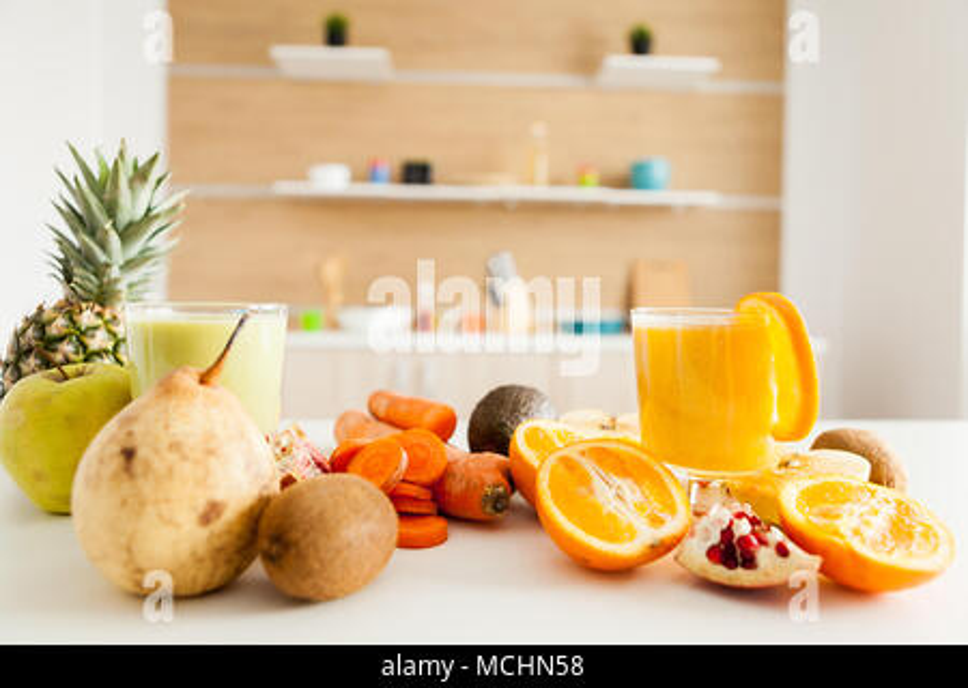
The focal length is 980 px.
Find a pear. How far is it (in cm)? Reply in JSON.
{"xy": [175, 486], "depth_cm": 39.4}
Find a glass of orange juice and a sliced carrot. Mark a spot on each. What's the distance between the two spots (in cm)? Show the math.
Glass of orange juice: pixel (706, 388), depth ~ 52.9 cm
Sliced carrot: pixel (414, 413), depth ~ 62.6 cm
Gap across the image ~ 16.7 cm
Depth gap = 62.6 - 52.9 = 9.7 cm
Total distance = sqrt(gap across the image**2 + depth gap**2) = sqrt(16.7**2 + 9.7**2) = 19.3 cm
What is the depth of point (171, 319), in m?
0.537
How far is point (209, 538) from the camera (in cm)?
40.1
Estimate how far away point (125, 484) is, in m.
0.393
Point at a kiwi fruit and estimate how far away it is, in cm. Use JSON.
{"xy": [325, 536], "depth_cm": 39.6}
